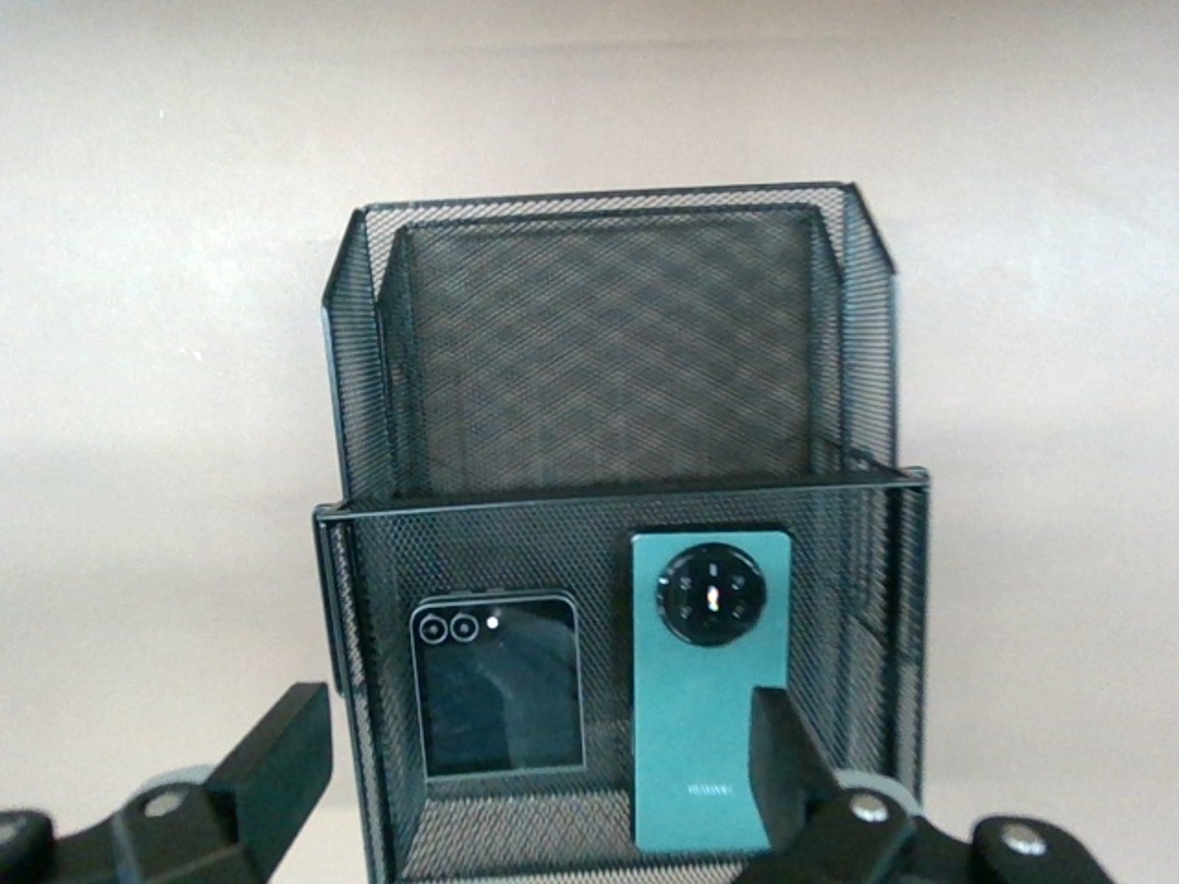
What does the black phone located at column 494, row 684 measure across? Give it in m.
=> 0.07
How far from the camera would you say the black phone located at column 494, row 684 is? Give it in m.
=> 0.31
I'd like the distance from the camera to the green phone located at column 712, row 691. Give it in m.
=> 0.31
